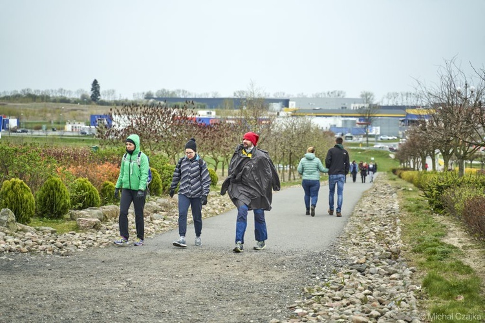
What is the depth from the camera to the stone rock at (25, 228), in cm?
1214.8
